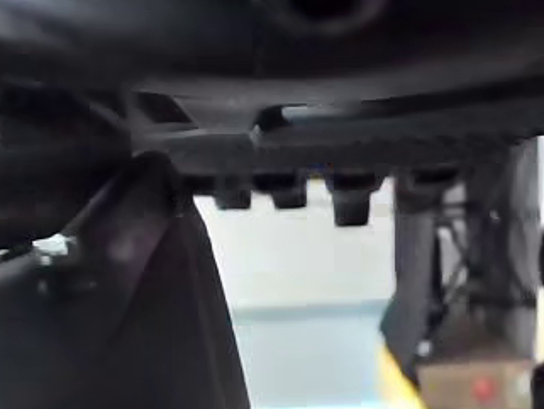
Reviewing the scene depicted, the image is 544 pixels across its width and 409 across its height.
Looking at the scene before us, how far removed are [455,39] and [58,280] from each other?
0.05 m

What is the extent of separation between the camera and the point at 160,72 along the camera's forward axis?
6.0 centimetres

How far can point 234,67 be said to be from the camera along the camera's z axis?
60 mm

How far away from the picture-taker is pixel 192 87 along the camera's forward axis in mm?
62

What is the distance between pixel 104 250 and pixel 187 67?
2.3 cm

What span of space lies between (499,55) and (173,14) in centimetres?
3.7

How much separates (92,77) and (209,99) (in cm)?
1.4

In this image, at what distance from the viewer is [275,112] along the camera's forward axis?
2.79 inches

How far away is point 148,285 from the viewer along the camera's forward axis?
0.200 ft

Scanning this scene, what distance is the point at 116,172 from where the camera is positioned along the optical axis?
6.8 cm

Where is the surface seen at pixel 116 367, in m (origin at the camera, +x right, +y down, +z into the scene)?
(-0.017, 0.018, 0.056)

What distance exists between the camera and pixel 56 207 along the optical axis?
0.07 meters

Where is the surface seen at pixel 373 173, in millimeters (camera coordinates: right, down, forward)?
(18, -5, 91)

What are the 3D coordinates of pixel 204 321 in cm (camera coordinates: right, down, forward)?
(-0.9, 1.6, 6.8)

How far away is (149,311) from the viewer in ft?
0.20

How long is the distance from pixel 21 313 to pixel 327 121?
0.05m

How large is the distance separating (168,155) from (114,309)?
1.15 inches

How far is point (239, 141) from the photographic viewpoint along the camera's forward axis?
7.9cm
